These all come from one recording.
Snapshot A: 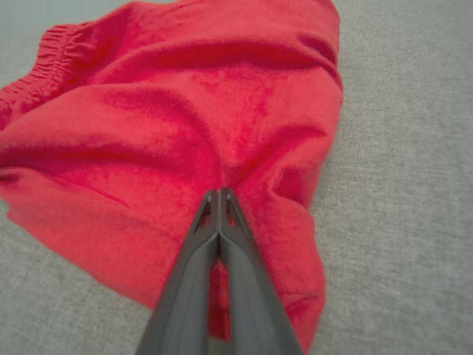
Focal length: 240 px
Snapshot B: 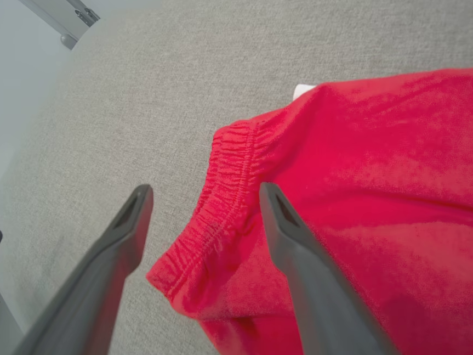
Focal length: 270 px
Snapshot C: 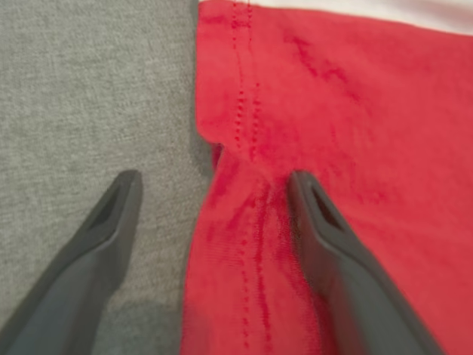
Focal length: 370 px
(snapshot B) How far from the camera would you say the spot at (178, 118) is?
229 millimetres.
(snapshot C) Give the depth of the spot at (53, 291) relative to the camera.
65 millimetres.
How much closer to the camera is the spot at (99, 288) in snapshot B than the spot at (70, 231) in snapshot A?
31 millimetres.
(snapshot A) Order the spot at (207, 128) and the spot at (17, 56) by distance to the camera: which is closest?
The spot at (207, 128).
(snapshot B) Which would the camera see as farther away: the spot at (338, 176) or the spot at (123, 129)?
The spot at (123, 129).
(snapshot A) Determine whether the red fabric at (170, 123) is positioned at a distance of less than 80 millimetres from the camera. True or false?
False.
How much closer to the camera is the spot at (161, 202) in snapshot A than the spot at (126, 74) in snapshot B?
200 millimetres.
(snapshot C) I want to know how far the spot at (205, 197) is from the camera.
97 millimetres.
